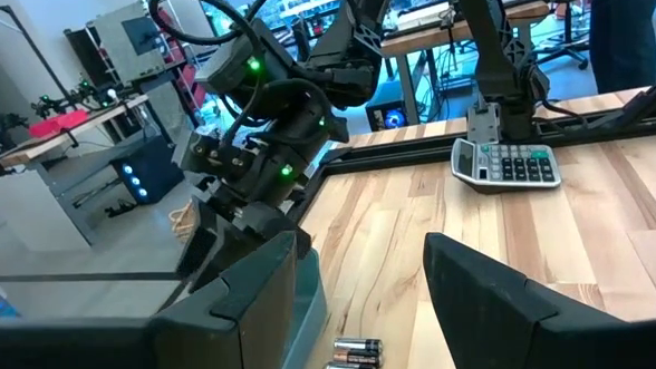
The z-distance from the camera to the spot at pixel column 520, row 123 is 0.58 m.
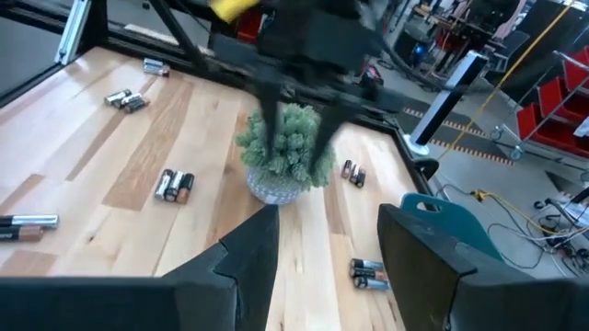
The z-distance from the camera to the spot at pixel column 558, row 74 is 3.32 m.
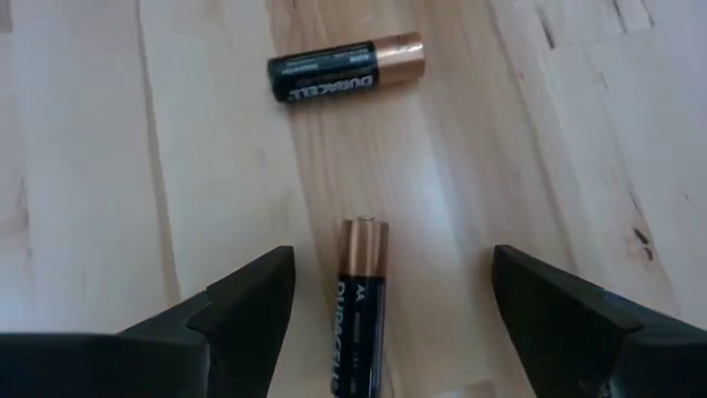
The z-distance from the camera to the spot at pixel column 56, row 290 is 0.11 m.
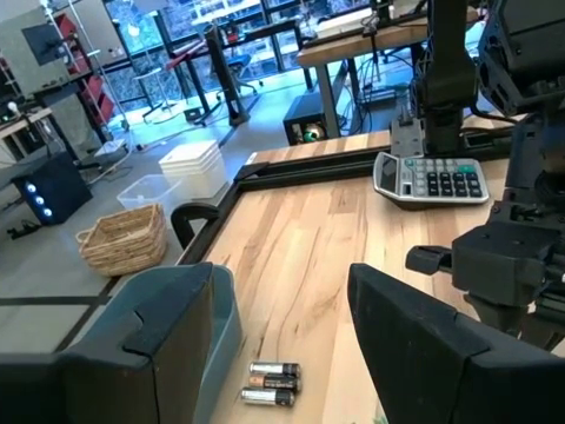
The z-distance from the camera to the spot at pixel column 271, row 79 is 4.88 m.
